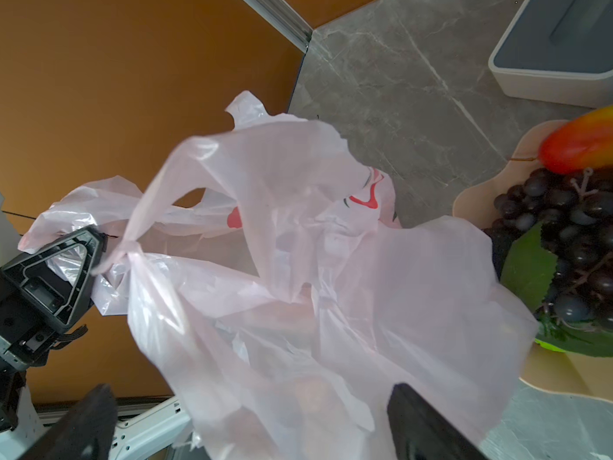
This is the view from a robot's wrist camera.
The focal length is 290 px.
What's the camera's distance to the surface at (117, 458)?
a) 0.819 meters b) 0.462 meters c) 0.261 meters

b) 0.462 meters

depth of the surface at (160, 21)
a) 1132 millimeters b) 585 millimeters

b) 585 millimeters

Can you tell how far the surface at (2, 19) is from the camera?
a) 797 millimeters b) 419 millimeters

b) 419 millimeters

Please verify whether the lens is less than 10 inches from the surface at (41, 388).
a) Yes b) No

b) No

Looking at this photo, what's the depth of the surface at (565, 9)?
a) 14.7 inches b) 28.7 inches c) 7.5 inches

a) 14.7 inches

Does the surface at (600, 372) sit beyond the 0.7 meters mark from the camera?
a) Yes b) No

b) No

